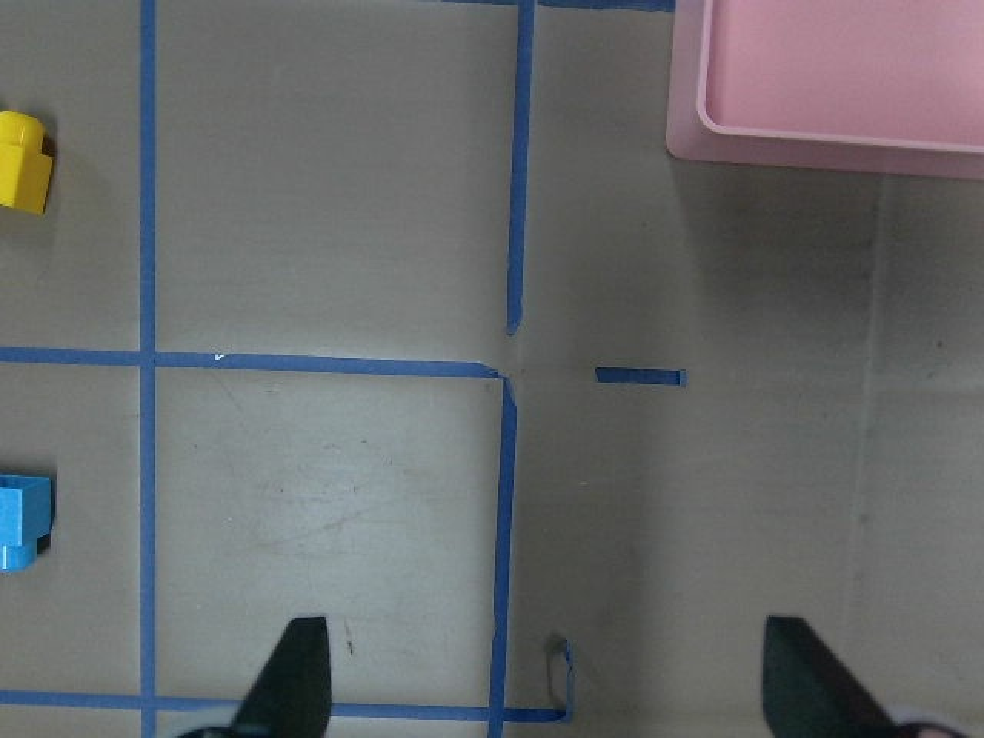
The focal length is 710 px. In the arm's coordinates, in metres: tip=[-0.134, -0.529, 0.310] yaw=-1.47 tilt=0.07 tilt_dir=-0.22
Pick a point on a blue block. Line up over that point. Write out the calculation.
Blue block: pixel (25, 495)
Spot straight below the gripper: (507, 437)
Offset right in the image ≈ -0.308 m
Offset up in the image ≈ -0.026 m
Image right, in the arm's axes = (cos(yaw), sin(yaw)) = (cos(-1.47), sin(-1.47)) = (0.101, -0.995)
Image up, in the arm's axes = (-sin(yaw), cos(yaw)) = (0.995, 0.101)
Move = offset right × image right + offset up × image up = -0.308 × (0.101, -0.995) + (-0.026) × (0.995, 0.101) = (-0.057, 0.304) m
Target = tip + move = (-0.134, -0.529) + (-0.057, 0.304) = (-0.191, -0.225) m
Length of the move = √((-0.057)² + 0.304²) = 0.309 m
Lined up to begin with (within 0.02 m)? 0.309 ≥ 0.02, so no
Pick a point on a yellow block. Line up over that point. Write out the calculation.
Yellow block: pixel (25, 168)
Spot straight below the gripper: (507, 437)
Offset right in the image ≈ -0.293 m
Offset up in the image ≈ 0.177 m
Image right, in the arm's axes = (cos(yaw), sin(yaw)) = (cos(-1.47), sin(-1.47)) = (0.101, -0.995)
Image up, in the arm's axes = (-sin(yaw), cos(yaw)) = (0.995, 0.101)
Move = offset right × image right + offset up × image up = -0.293 × (0.101, -0.995) + 0.177 × (0.995, 0.101) = (0.147, 0.309) m
Target = tip + move = (-0.134, -0.529) + (0.147, 0.309) = (0.013, -0.220) m
Length of the move = √(0.147² + 0.309²) = 0.342 m
Lined up to begin with (within 0.02 m)? 0.342 ≥ 0.02, so no
